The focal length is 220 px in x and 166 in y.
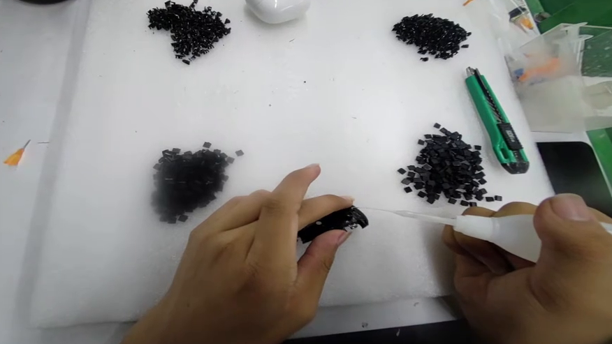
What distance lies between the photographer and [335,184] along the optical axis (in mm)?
186

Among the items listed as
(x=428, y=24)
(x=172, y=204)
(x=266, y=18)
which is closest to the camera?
(x=172, y=204)

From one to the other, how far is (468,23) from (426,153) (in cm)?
21.0

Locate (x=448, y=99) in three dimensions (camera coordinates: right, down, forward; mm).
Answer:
(135, -94, 226)

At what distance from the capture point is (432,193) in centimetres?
20.4

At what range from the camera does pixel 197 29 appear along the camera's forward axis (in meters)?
0.168

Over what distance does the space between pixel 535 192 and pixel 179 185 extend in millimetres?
308

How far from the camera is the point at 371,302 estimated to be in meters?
0.182

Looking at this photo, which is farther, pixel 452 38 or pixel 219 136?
pixel 452 38

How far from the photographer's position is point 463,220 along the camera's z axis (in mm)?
148

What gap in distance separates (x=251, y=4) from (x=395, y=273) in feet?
1.074

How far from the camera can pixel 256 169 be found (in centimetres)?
17.4

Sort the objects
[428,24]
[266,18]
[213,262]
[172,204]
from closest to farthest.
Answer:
[213,262] → [172,204] → [266,18] → [428,24]

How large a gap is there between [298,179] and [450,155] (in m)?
0.151

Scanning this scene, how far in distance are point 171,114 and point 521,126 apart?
330 mm

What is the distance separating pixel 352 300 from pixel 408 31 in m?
0.324

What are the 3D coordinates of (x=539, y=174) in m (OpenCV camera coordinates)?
(0.212, 0.001, 0.237)

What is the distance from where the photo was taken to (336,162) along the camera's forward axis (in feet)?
0.623

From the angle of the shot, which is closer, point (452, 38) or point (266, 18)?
point (266, 18)

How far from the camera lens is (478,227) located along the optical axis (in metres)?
0.144

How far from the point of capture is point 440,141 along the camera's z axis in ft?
0.701

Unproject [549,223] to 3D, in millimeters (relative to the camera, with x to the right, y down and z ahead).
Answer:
(111, 31, 122)
